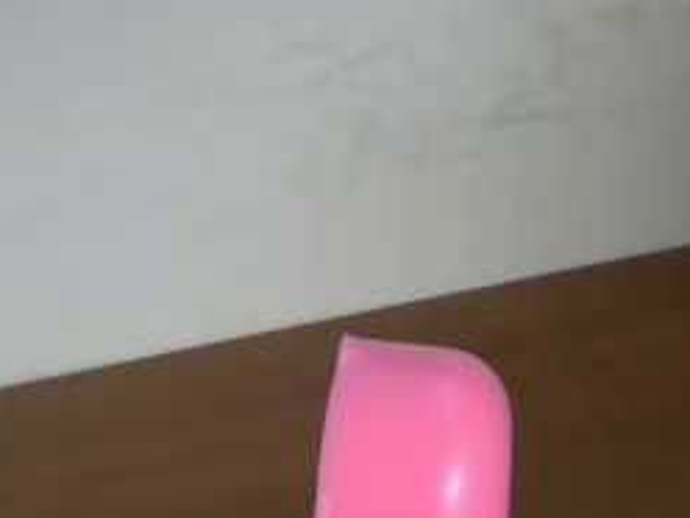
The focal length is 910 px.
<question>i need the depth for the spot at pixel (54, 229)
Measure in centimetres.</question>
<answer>approx. 59.9 centimetres</answer>
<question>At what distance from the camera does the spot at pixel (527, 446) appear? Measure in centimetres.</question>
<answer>approx. 55.5 centimetres</answer>
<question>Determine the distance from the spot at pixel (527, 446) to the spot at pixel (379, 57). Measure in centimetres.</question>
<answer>approx. 26.0 centimetres</answer>
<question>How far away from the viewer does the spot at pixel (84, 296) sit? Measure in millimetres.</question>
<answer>approx. 631 millimetres</answer>
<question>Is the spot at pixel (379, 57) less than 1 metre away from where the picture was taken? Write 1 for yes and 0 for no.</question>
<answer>1</answer>
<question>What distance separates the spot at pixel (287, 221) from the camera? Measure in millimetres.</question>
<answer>approx. 630 millimetres</answer>
